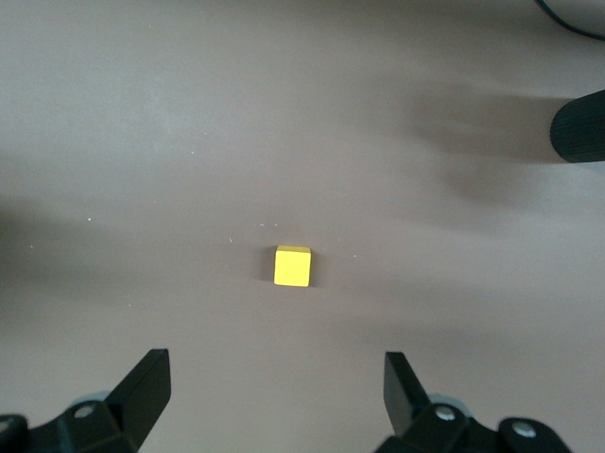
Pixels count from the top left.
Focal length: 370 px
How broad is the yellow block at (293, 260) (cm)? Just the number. 4.9
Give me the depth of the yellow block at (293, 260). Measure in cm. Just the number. 51.6
